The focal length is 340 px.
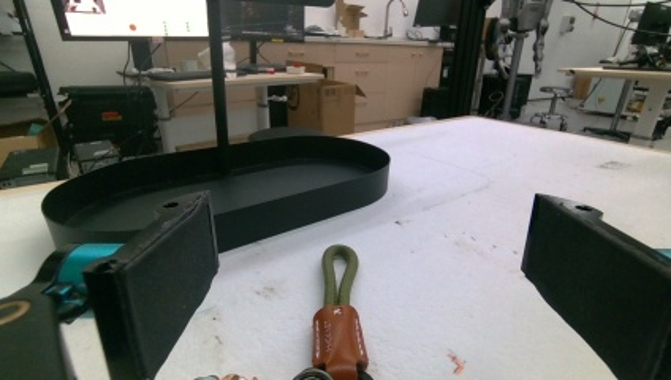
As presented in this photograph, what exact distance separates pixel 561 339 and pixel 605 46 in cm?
520.7

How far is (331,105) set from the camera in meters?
2.470

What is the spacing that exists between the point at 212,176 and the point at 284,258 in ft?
0.568

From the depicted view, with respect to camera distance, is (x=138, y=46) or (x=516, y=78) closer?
(x=138, y=46)

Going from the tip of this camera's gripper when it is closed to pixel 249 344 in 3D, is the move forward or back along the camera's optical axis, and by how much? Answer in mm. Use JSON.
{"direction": "forward", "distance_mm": 54}

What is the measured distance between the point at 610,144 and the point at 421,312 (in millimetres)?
585

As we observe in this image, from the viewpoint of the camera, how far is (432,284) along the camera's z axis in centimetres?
21.4

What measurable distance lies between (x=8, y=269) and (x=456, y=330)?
10.78 inches

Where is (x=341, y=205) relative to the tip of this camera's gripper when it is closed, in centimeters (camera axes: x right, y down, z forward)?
(-0.5, 0.5, 18.3)

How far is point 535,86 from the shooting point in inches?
174.85

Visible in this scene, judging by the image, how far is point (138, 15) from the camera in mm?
1467

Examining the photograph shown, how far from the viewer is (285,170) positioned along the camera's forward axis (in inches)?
15.77

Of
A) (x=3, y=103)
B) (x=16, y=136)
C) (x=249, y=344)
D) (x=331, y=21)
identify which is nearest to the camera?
(x=249, y=344)

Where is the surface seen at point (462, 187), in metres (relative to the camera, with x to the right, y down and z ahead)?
(0.137, -0.003, 0.371)

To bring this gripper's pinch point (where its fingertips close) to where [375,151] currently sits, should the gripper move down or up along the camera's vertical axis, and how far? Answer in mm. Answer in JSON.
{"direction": "up", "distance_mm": 52}

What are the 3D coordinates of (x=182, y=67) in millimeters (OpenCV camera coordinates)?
(-808, -650, 1807)

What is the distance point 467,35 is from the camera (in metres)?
1.511

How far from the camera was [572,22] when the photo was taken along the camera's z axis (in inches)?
160.87

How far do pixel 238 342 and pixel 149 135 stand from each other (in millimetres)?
2734

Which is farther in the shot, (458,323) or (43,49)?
(43,49)

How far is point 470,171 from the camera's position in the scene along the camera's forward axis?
42.0 centimetres

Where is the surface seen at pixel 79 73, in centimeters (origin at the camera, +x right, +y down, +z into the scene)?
(-197.9, -90.2, 263.5)

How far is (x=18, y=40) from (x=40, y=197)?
2832mm

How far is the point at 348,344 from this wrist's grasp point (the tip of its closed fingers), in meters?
0.074

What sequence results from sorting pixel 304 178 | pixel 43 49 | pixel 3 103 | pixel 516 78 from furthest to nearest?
1. pixel 516 78
2. pixel 43 49
3. pixel 3 103
4. pixel 304 178

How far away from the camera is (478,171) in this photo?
42.1 centimetres
